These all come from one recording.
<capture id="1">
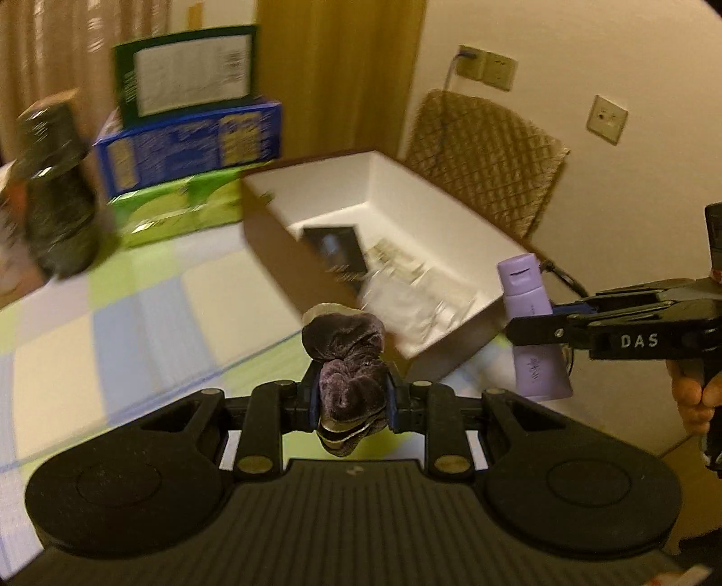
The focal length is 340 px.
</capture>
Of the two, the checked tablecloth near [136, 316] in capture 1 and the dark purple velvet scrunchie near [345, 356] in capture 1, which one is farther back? the checked tablecloth
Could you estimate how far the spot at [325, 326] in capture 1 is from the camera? 0.147 m
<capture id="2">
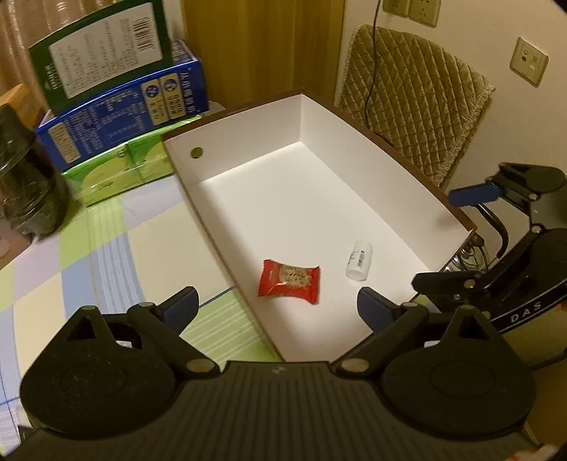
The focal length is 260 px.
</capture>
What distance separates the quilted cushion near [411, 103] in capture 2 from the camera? 0.584 m
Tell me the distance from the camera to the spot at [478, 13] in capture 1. 0.610 m
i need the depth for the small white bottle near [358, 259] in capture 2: 0.320 m
